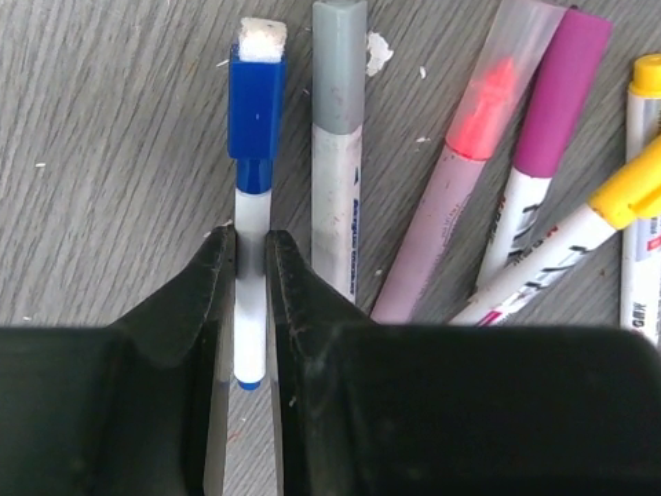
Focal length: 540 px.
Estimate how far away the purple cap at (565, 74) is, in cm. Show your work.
True size: about 4.0 cm
Opposite edges: (527, 174), (588, 16)
Size in the image = sqrt((588 - 527)^2 + (174 - 16)^2) = 169 px
Depth = focal length * true size / size in the image = 540 * 4.0 / 169 = 12.8 cm
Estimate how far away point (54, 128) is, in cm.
14.0
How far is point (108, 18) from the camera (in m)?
0.127
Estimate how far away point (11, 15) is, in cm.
12.6
